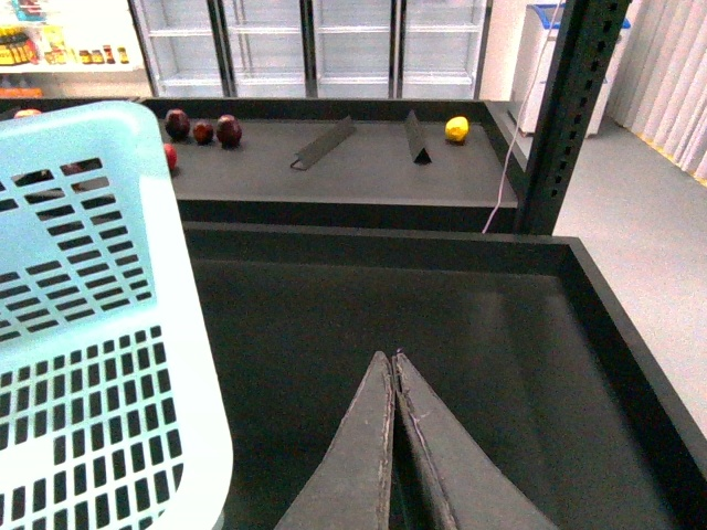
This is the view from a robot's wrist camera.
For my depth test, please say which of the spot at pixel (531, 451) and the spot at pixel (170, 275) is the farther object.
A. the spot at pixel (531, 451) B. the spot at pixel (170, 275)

A

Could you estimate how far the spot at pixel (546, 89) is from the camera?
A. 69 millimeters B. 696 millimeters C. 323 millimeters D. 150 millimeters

B

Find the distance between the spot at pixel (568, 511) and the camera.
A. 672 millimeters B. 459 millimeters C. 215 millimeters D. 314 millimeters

B

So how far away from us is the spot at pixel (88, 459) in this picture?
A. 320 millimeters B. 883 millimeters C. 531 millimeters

A

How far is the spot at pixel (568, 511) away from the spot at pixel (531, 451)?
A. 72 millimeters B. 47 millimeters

A

